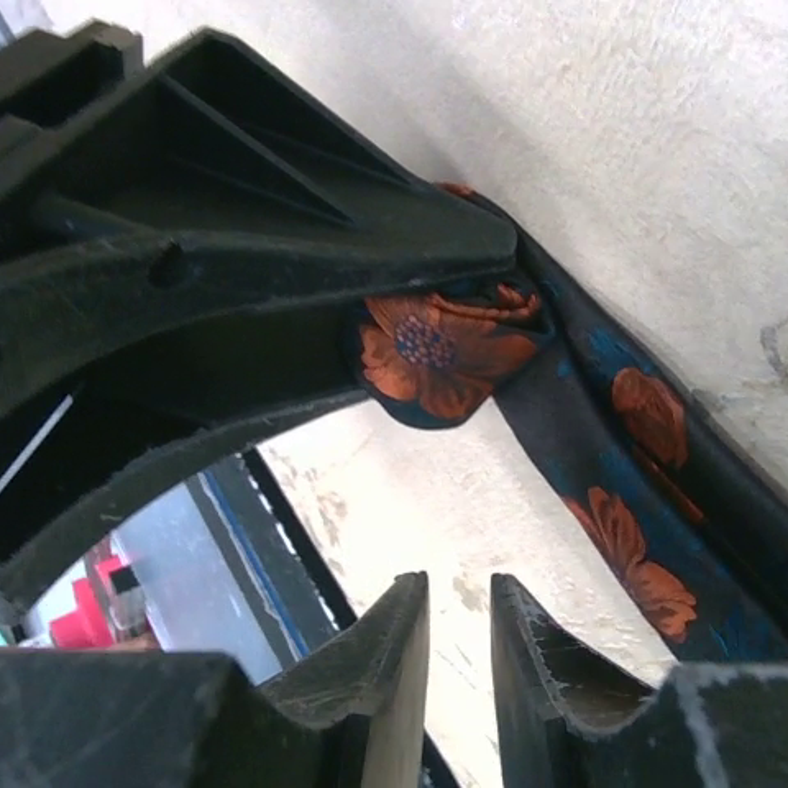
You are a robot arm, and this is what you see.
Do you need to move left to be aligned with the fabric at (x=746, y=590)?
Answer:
No
